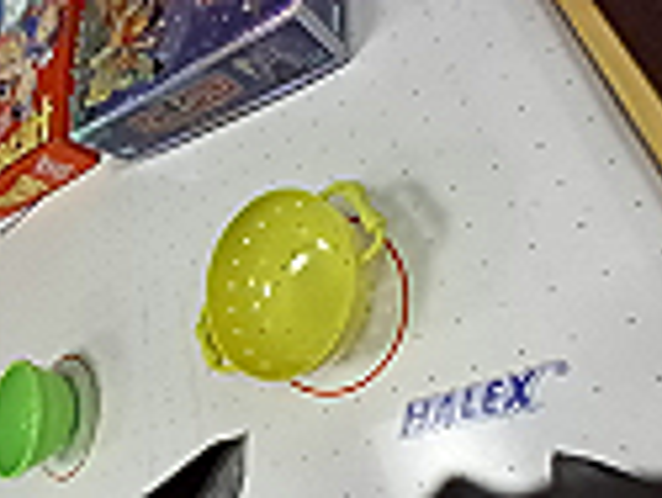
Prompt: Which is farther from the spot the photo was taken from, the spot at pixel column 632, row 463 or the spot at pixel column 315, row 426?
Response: spot at pixel column 315, row 426

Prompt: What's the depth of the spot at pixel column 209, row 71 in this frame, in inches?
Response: 14.2

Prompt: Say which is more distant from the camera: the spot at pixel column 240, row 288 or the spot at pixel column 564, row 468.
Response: spot at pixel column 240, row 288

